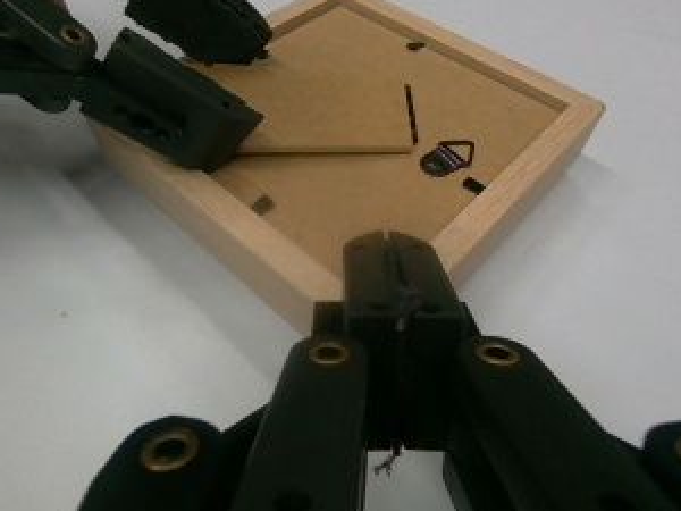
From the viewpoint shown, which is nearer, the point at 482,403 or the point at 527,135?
the point at 482,403

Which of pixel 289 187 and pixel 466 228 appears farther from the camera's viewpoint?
pixel 289 187

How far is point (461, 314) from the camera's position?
74 millimetres

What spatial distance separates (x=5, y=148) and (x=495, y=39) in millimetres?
221

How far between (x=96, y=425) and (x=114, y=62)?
0.090 meters

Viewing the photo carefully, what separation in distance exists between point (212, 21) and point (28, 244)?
0.094 m

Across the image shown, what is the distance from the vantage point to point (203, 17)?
0.155 metres

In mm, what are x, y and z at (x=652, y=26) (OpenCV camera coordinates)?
(159, -117, 251)

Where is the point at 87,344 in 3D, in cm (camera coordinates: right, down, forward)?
(-7.2, 2.5, 14.0)

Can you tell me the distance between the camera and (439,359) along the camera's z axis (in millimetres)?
75

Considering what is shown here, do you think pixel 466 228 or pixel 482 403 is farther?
pixel 466 228

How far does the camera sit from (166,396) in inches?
5.20

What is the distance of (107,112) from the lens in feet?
0.393

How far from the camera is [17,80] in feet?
0.335

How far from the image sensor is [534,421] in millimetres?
58

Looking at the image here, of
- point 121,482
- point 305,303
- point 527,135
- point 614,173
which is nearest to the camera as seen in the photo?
point 121,482

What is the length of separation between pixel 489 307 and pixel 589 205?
61 mm

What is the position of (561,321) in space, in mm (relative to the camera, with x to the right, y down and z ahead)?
(67, 20, 149)

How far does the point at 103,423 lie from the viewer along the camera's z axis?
0.417 feet

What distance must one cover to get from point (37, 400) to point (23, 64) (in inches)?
3.34

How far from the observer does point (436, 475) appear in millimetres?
122

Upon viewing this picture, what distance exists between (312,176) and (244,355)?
55 millimetres

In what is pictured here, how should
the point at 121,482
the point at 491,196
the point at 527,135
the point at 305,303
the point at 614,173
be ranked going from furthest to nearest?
the point at 614,173
the point at 527,135
the point at 491,196
the point at 305,303
the point at 121,482
